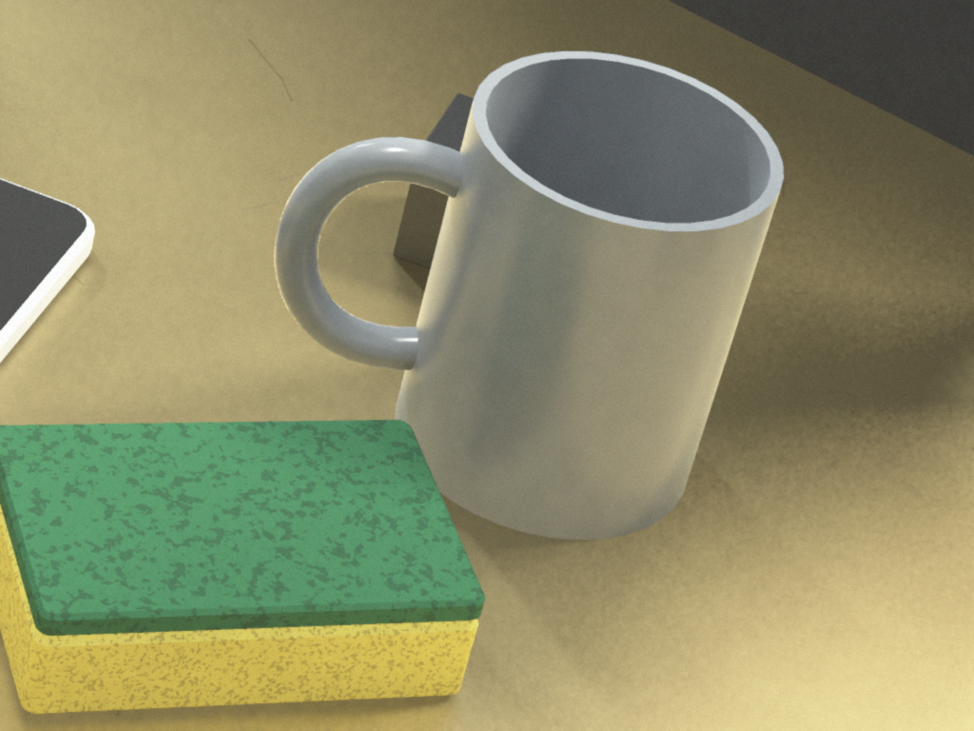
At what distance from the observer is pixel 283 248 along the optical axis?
76.6 centimetres

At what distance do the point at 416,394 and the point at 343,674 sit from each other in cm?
9.4

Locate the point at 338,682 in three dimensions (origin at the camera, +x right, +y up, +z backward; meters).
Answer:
(-0.031, -0.066, -0.712)

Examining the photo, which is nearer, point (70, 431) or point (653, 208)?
point (70, 431)

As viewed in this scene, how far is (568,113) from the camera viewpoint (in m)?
0.790

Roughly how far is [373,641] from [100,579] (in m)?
0.059

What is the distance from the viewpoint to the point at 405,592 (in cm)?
70.7

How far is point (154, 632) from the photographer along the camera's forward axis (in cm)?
68.9

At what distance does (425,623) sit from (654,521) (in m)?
0.097

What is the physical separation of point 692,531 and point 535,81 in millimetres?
111

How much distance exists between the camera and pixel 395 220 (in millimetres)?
869

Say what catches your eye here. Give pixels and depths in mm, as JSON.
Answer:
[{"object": "mug", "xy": [556, 291], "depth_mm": 741}]

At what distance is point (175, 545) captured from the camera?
2.305 feet

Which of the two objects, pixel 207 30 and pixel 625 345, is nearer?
pixel 625 345

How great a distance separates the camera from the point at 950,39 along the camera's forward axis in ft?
3.641

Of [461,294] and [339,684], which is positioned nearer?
[339,684]

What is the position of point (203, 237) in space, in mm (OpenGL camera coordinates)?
(-70, 32, -845)

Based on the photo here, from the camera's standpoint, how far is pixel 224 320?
81.8cm
